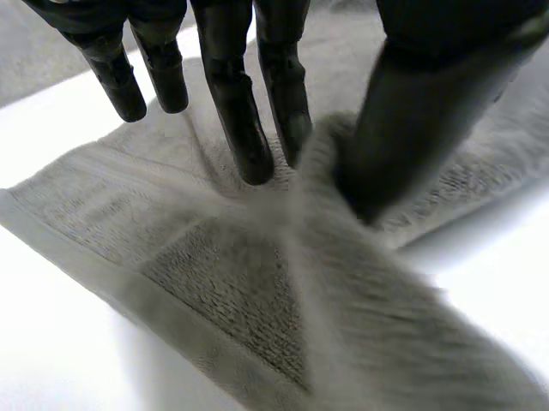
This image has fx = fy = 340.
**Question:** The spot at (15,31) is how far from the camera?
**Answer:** 0.541 m

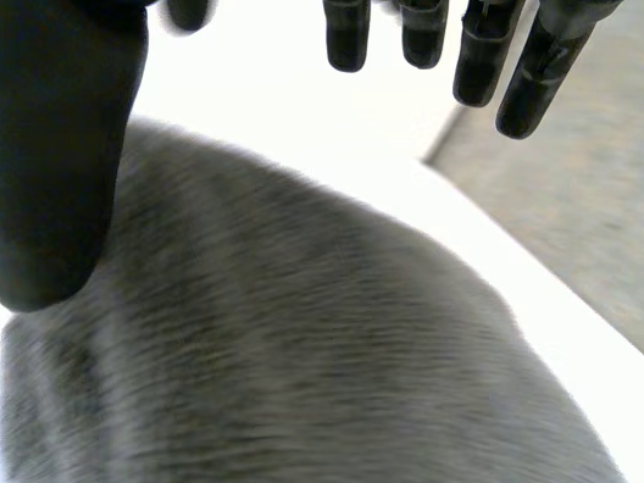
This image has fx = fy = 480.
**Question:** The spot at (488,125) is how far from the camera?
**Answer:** 0.827 m

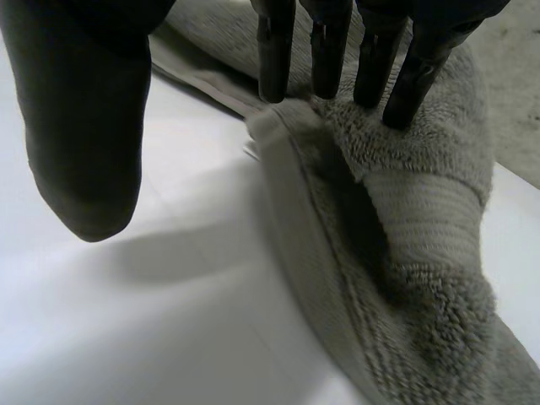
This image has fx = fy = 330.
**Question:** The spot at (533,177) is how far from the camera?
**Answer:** 0.488 m

